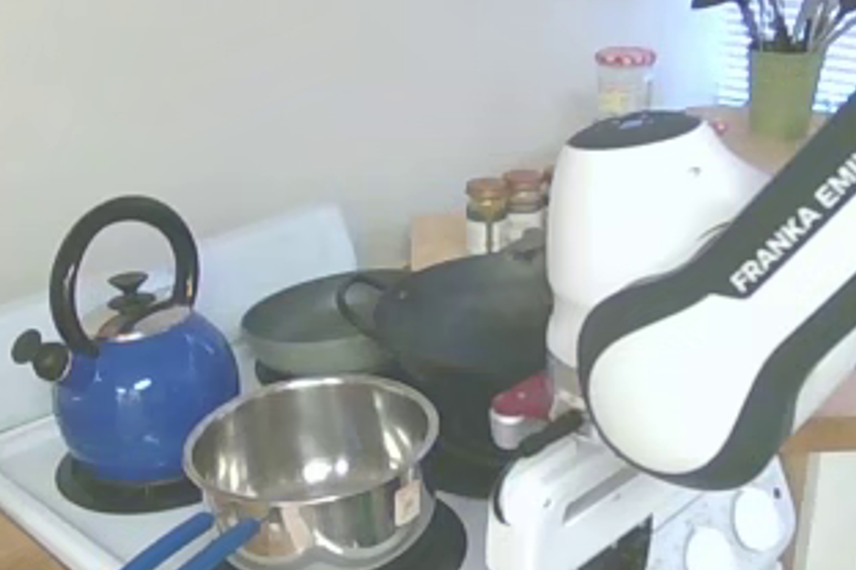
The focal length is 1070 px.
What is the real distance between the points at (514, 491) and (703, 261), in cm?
20.2
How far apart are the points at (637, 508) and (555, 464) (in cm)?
8.8
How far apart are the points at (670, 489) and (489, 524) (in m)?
0.133
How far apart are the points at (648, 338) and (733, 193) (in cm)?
11.5
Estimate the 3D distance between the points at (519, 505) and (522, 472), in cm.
1.8
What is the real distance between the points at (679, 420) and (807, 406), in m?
0.060
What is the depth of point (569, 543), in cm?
61.1
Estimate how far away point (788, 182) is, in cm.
40.1
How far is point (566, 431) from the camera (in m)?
0.598
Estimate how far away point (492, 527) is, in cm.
60.8
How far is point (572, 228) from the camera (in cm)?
55.9
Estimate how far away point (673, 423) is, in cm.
44.9
